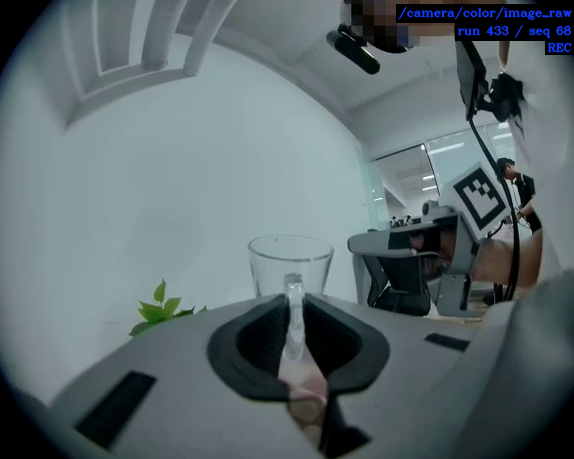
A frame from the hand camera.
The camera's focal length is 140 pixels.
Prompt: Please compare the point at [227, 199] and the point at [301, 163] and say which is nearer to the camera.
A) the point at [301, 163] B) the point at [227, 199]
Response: B) the point at [227, 199]

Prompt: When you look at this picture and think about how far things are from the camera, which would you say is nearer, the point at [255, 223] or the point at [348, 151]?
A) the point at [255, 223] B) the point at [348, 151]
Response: A) the point at [255, 223]

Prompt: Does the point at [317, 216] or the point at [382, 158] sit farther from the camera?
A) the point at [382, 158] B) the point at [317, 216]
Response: A) the point at [382, 158]

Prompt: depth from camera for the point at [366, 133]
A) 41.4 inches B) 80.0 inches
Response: B) 80.0 inches

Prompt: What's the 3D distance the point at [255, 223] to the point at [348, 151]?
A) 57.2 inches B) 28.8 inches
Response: A) 57.2 inches

